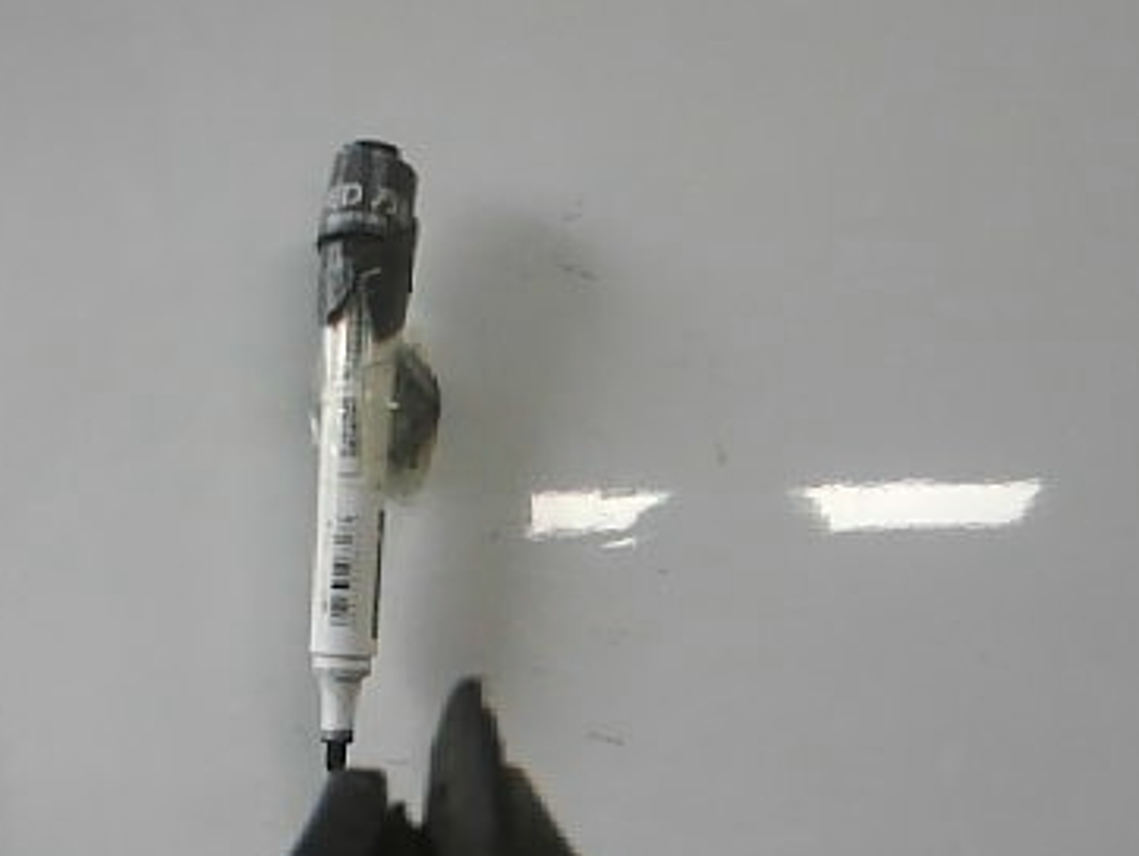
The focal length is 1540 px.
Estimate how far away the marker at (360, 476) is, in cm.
33.3
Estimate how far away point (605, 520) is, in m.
0.356
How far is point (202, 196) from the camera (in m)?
0.364
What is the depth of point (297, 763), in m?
0.352
